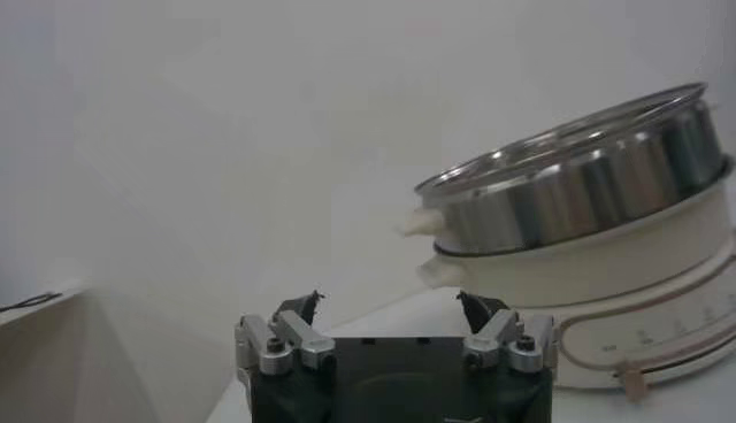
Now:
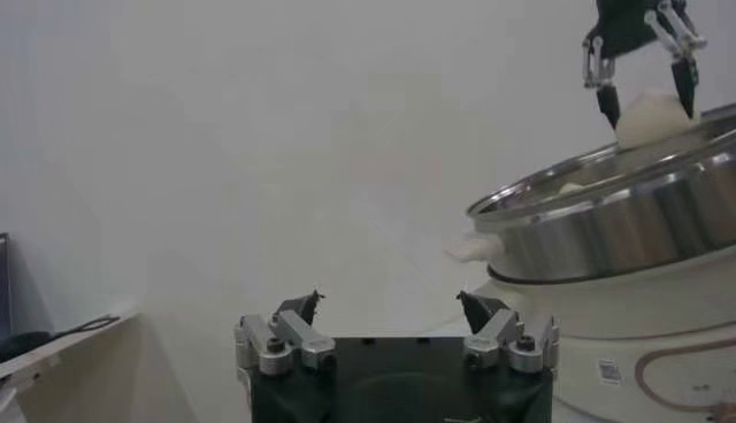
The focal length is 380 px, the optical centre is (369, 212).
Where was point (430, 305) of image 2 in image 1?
[385, 283]
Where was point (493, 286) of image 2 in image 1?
[439, 261]
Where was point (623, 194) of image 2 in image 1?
[554, 169]
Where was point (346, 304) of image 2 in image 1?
[302, 281]
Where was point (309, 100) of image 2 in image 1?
[268, 74]
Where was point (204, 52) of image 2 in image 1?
[155, 17]
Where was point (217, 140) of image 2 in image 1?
[170, 112]
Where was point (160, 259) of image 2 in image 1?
[107, 234]
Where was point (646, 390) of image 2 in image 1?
[564, 352]
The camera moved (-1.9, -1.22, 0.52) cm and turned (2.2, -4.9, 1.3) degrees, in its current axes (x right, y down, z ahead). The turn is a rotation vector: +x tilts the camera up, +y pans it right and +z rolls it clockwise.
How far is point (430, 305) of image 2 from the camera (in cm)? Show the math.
In image 1: (385, 283)
Lens distortion: small
Without the rotation = (385, 283) rotated by (-2.2, 4.9, -1.3) degrees = (420, 298)
Disparity in x = 420 − 430 = -10 px
Pixels from centre = 420 − 369 = 51 px
Depth = (focal length × move right − pixels from centre × move ahead) ÷ disparity = (380 × (-1.9) − 51 × 0.52) ÷ (-10) = (-722 − 26.52) ÷ (-10) = -748.52 ÷ (-10) = 74.9 cm
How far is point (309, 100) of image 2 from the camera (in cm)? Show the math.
In image 1: (268, 74)
Lens distortion: small
Without the rotation = (268, 74) rotated by (-2.2, 4.9, -1.3) degrees = (300, 95)
Disparity in x = 300 − 309 = -9 px, too small to triangulate
Depth by eye ≈ 70.8 cm
